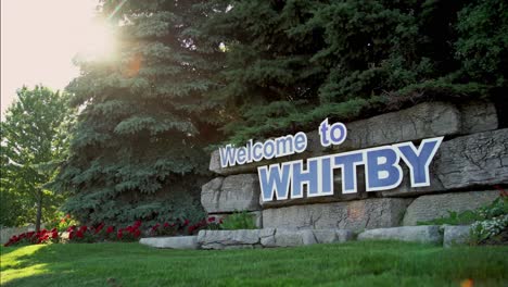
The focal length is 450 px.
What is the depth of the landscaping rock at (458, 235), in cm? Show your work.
Endpoints: (443, 234), (470, 234)
True span ≈ 32.3 cm
Span in the image = 470 - 443 = 27 px
Depth = focal length × true span / span in the image = 450 × 32.3 / 27 = 538.3 cm
